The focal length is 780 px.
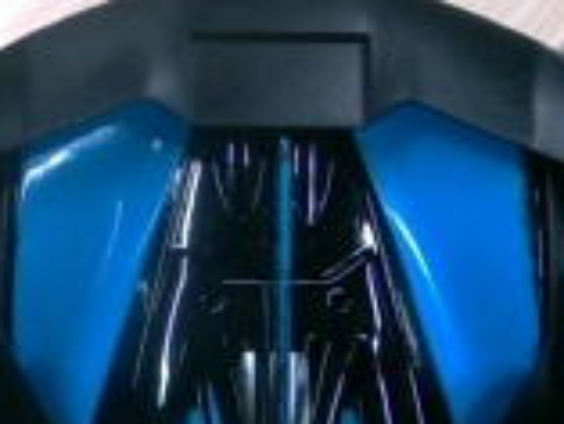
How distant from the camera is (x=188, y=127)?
7.4 cm

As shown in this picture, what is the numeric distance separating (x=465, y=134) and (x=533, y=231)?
11 mm

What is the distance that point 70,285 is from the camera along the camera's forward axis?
7.5 centimetres

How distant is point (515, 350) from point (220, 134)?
0.03 meters

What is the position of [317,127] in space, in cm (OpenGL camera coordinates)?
(0.3, 0.8, -7.5)

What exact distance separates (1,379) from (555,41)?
0.37m

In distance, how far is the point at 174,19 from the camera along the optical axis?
0.238ft

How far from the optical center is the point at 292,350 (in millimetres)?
75

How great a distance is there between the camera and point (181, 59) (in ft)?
0.24

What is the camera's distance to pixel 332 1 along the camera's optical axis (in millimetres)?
75

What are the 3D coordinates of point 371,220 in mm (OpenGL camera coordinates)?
(8, -1, -75)

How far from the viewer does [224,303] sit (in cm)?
7.6

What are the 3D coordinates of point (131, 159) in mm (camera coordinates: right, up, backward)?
(-15, 5, -74)

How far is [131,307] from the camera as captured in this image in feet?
0.25

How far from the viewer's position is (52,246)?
75 mm

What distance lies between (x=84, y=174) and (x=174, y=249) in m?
0.01

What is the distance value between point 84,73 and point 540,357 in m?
0.05
